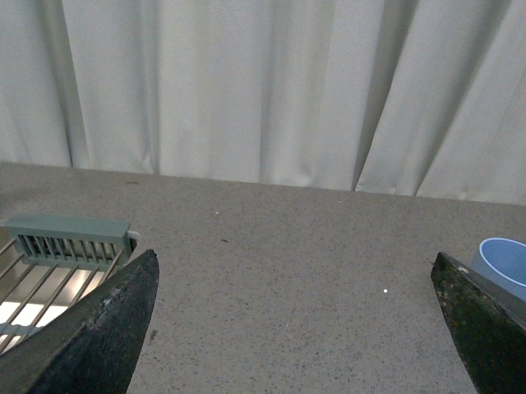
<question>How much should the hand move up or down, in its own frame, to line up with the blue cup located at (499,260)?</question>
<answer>down: 19.6cm</answer>
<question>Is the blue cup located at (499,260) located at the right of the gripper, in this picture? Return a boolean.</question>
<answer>true</answer>
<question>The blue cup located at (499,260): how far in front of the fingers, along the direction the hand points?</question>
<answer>23.6cm</answer>
